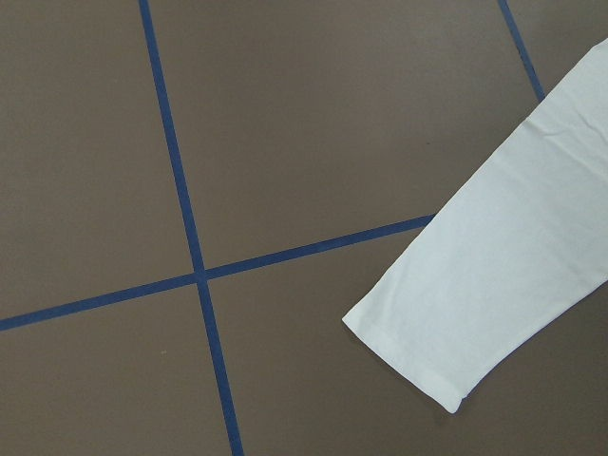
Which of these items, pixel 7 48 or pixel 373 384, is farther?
pixel 7 48

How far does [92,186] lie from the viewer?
43.2cm

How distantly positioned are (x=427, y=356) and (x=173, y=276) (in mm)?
251

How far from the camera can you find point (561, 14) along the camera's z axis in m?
0.515

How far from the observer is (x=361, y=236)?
0.439 metres

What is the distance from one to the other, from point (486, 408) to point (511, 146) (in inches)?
10.46

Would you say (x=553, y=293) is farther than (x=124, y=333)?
Yes

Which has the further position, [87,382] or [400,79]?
[400,79]

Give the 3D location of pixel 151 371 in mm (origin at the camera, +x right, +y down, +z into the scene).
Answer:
(-138, 127, 397)

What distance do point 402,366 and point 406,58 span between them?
0.326 m

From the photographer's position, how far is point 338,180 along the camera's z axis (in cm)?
45.1

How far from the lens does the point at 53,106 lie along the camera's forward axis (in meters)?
0.448

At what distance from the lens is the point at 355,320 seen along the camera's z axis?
416mm

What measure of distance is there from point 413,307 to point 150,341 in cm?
24.7

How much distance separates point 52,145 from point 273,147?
21.9cm

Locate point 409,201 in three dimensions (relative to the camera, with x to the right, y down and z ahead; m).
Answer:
(0.107, -0.029, 0.450)

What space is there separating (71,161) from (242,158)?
6.62 inches

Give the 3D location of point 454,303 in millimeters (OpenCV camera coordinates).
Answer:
(145, 71, 427)

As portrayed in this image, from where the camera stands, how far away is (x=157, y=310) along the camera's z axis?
16.14 inches

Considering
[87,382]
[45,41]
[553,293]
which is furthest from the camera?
[45,41]

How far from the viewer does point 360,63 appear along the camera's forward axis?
1.583 ft

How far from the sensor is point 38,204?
0.425 m

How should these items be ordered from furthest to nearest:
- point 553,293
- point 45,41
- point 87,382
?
point 45,41 > point 553,293 > point 87,382
